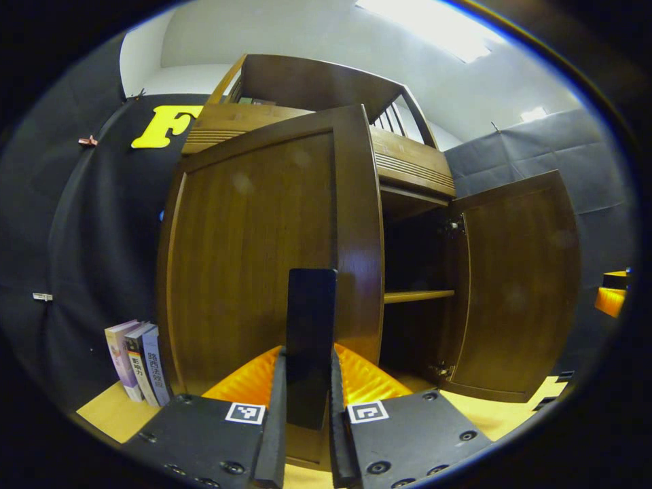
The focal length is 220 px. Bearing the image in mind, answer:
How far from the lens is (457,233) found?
42.0 centimetres

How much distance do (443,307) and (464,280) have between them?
0.093 meters

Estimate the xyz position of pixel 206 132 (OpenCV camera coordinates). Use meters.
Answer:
(-0.191, -0.212, 0.273)

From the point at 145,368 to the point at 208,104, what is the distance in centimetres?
62.1

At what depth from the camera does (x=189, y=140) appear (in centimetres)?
26.0

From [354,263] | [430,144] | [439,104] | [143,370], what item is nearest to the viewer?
[354,263]

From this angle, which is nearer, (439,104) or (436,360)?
(436,360)

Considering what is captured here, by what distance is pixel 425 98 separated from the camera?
1778mm

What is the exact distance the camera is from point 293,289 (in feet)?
0.378

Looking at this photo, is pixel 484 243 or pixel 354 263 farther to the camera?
pixel 484 243

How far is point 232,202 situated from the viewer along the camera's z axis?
7.95 inches

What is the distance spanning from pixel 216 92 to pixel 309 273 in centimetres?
51.2

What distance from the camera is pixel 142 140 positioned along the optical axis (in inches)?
22.25

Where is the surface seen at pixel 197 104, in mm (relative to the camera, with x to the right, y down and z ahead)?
(-591, -783, 701)

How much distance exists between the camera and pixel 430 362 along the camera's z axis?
42.4 centimetres

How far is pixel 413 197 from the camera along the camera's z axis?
1.363 ft

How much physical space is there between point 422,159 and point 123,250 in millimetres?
976

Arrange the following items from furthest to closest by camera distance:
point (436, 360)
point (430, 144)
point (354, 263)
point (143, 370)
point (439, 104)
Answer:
point (439, 104) → point (430, 144) → point (436, 360) → point (143, 370) → point (354, 263)

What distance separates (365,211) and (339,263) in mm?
46

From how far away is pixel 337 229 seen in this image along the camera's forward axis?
0.160 meters

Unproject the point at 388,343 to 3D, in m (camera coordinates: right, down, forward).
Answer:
(0.209, 0.362, 0.617)

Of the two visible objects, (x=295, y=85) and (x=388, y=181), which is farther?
(x=295, y=85)

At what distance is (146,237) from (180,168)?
54.3 centimetres
